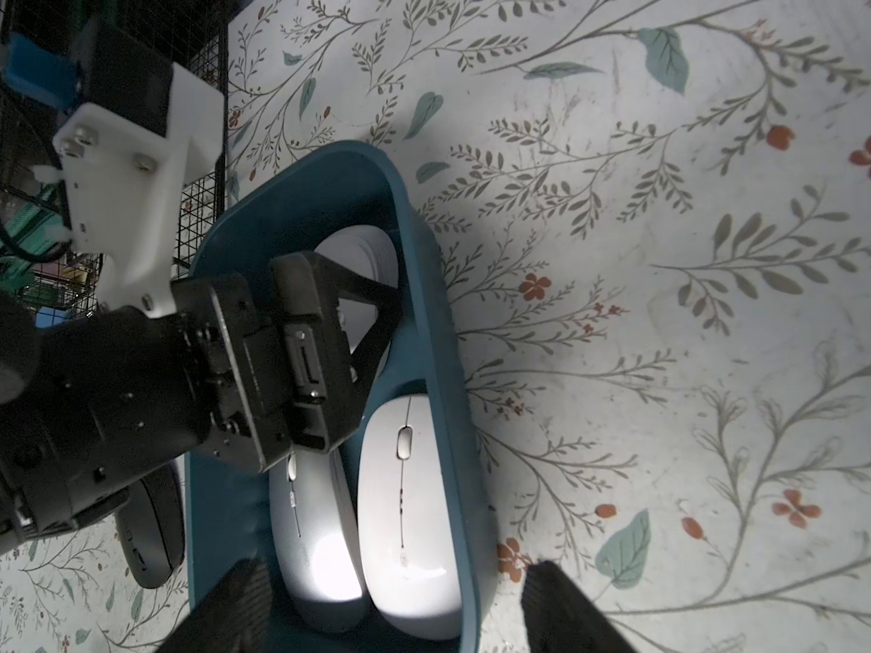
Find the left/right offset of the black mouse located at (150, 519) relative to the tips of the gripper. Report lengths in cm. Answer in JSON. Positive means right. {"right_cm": -19.4}
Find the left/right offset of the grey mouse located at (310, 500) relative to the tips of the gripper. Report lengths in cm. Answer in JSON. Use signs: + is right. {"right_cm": -5.2}
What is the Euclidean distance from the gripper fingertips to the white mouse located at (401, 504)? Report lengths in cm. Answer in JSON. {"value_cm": 10.7}
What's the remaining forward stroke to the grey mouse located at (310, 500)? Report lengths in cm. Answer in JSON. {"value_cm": 11.0}
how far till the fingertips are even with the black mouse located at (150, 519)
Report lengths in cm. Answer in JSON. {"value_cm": 16.1}
